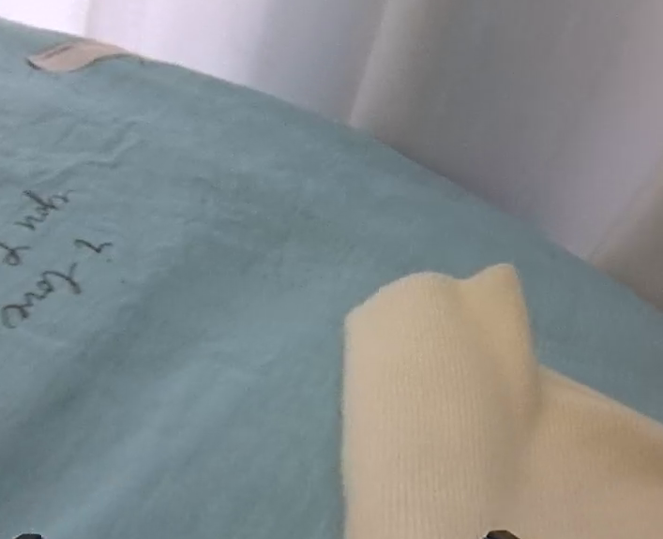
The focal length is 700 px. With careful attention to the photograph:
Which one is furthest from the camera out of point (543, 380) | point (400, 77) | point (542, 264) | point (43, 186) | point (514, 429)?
point (400, 77)

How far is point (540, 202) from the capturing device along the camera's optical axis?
42.2 cm

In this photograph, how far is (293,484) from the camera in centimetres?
20.3

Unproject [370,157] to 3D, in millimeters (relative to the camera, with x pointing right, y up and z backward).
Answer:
(23, 63, -398)

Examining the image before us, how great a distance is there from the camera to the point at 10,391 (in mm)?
196

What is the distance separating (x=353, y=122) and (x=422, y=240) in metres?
0.128

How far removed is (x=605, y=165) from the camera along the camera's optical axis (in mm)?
396

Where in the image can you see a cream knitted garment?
(457, 469)

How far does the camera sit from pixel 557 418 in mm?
226

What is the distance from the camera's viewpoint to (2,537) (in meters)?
0.158

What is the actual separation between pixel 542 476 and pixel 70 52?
36.3 centimetres

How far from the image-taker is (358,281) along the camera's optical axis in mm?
298

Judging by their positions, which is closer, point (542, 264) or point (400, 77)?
point (542, 264)

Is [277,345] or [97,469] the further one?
[277,345]

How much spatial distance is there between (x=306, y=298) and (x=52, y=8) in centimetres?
32.7

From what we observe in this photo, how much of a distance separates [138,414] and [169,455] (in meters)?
0.018

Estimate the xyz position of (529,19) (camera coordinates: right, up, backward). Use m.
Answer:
(0.112, 0.143, -0.372)

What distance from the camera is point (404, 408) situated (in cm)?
21.0
